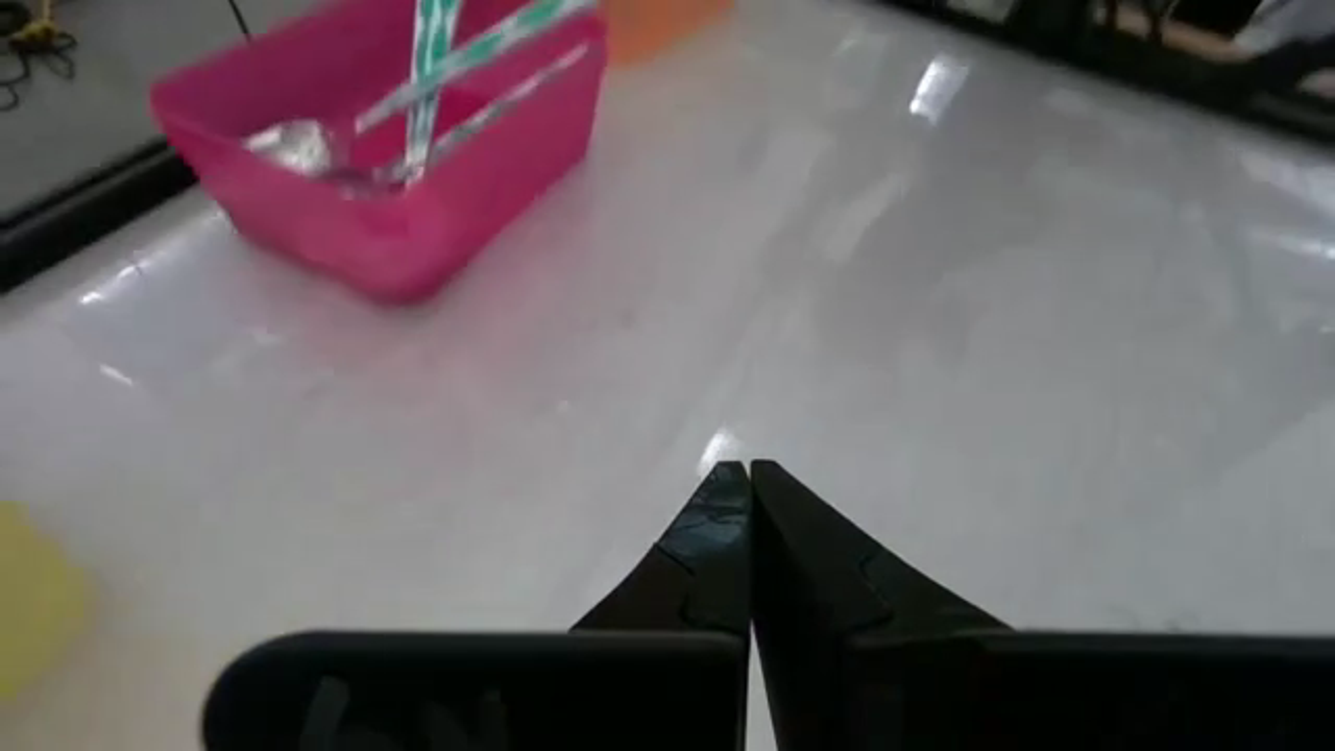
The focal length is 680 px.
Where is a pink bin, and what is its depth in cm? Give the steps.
Location: (376, 155)
Edges: (178, 152), (585, 152)
Size in the image = 585 - 178 = 407 px
Real size: about 19.5 cm
Distance = focal length * real size / size in the image = 680 * 19.5 / 407 = 32.6 cm
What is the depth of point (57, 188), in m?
0.309
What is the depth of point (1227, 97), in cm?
51.3
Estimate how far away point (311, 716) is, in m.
0.037
